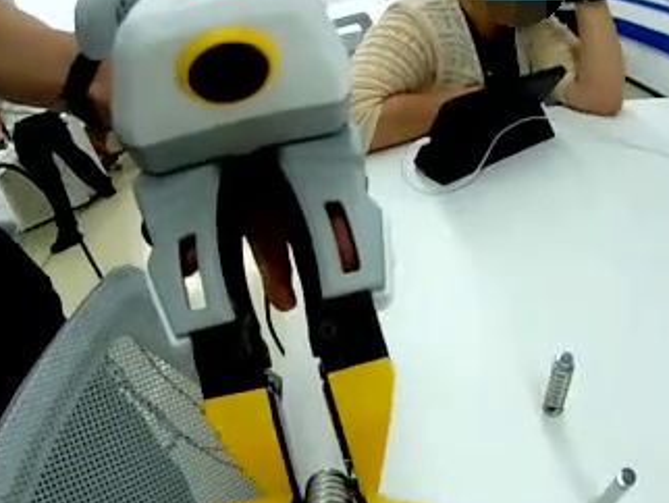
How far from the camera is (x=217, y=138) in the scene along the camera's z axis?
0.440ft

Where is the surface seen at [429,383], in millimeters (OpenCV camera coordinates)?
(72, 99, 316)

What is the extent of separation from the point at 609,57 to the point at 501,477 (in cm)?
66.4

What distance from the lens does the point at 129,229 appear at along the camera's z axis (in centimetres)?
255.9

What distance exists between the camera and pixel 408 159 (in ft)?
2.042

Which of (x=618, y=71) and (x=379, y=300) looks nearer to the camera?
(x=379, y=300)

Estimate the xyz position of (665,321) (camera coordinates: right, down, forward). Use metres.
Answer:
(0.286, 0.052, 0.294)

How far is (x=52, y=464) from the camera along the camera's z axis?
192 mm

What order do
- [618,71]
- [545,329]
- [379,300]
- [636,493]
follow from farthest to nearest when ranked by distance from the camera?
[618,71]
[545,329]
[636,493]
[379,300]

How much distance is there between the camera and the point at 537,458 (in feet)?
0.798

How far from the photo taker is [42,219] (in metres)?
3.014

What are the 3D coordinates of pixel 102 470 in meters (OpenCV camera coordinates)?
(-0.145, 0.133, 0.219)

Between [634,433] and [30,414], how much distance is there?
38.7cm

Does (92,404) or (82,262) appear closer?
(92,404)

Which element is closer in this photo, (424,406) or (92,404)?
(92,404)

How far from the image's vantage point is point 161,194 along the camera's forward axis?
0.145 metres

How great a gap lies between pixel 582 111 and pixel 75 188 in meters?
3.414

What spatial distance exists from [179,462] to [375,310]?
224 millimetres

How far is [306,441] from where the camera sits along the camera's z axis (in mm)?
299

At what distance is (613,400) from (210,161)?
0.303m

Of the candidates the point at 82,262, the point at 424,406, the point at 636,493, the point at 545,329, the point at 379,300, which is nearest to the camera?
the point at 379,300

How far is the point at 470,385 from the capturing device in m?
0.305

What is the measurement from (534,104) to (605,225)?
0.243 m
